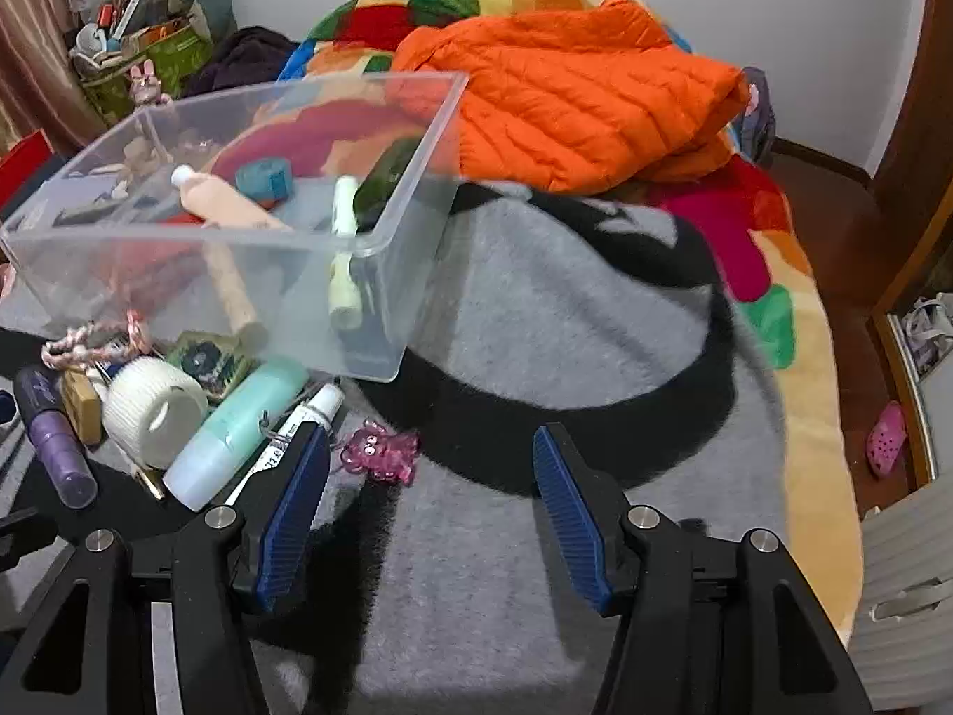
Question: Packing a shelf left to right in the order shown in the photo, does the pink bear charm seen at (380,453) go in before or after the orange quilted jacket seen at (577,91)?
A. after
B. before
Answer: B.

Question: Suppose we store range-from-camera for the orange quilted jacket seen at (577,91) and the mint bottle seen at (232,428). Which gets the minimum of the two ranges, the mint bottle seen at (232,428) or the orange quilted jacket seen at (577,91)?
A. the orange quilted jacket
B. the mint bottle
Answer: B.

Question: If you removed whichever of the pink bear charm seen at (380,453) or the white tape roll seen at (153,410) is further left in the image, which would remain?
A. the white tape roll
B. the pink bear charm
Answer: B.

